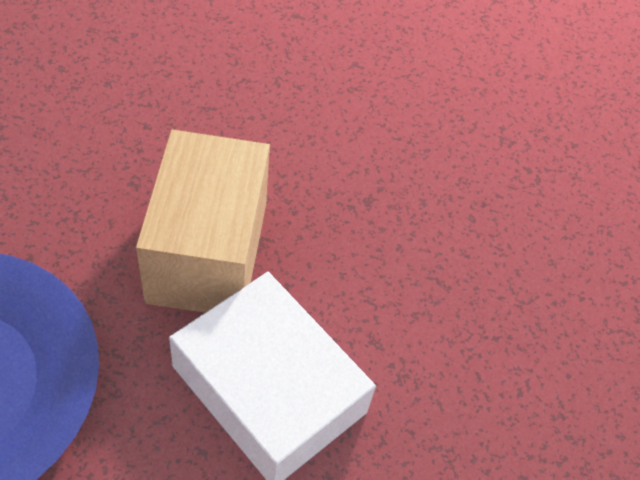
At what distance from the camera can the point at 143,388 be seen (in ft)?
1.498

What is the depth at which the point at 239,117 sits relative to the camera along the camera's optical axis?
573 mm

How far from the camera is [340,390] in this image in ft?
1.402

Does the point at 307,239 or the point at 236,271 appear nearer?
the point at 236,271

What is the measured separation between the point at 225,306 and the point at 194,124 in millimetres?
166

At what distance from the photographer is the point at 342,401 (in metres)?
0.424

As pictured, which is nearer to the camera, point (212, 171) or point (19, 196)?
point (212, 171)

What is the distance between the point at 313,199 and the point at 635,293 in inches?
8.12

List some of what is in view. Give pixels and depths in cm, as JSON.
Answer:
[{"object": "block", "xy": [203, 221], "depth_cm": 45.2}]

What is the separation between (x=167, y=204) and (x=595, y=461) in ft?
0.877

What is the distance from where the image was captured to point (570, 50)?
2.106ft

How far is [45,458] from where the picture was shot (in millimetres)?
415

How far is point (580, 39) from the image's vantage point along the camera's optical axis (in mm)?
650

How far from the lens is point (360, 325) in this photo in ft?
1.609

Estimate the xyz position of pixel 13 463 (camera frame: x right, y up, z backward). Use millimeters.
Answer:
(-150, -109, -415)

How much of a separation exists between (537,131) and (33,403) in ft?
1.217

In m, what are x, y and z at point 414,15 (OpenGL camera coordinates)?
(0.072, 0.171, -0.649)

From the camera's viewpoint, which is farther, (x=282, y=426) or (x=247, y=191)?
(x=247, y=191)
